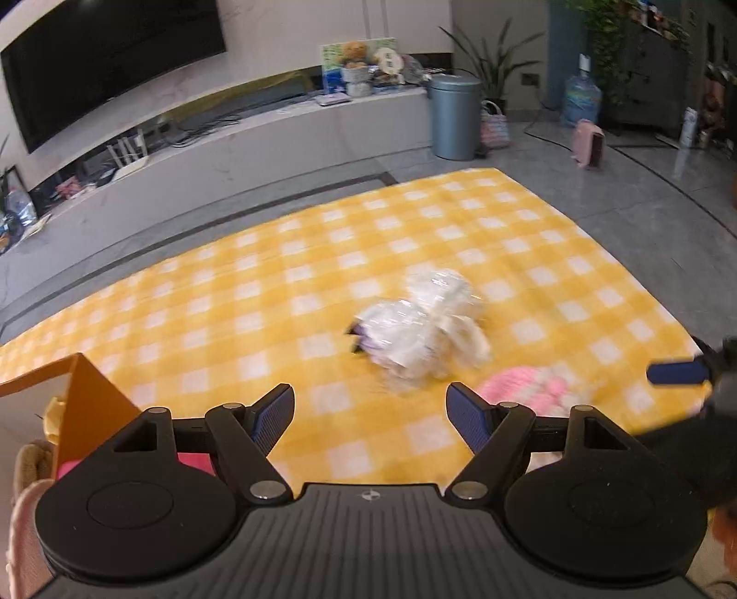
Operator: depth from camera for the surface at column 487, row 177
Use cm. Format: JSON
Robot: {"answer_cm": 50.3}
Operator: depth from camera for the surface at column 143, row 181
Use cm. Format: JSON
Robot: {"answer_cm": 126.3}
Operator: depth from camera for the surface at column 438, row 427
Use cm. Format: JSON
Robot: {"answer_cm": 24.6}
